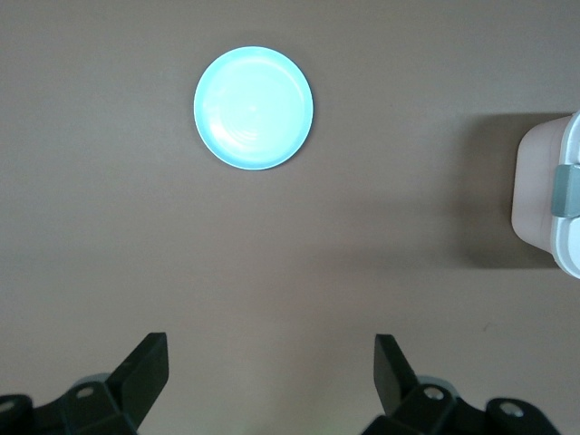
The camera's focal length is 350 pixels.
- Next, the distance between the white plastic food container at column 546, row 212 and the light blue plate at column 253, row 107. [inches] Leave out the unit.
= 17.7
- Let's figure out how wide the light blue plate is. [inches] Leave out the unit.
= 7.3
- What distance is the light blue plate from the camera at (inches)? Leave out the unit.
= 21.9
